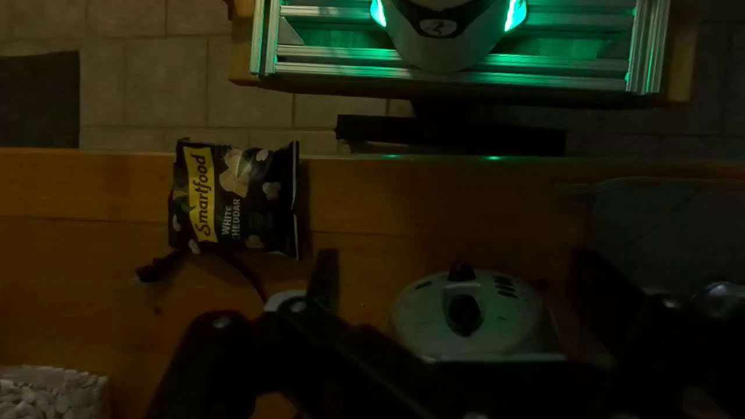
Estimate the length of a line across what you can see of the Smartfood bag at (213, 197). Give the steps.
Physical size ~ 14.0 cm
Edge pixels: (168, 196), (296, 200)
Apparent size = sqrt((296 - 168)**2 + (200 - 196)**2) = 128 px
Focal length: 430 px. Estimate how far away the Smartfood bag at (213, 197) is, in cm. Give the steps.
Distance = focal length * physical size / apparent size = 430 * 14.0 / 128 = 47.0 cm
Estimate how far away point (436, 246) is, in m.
0.446
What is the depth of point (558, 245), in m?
0.423
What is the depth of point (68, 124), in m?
1.494
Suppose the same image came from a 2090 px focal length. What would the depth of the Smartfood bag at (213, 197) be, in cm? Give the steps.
Distance = focal length * physical size / apparent size = 2090 * 14.0 / 128 = 228.6 cm
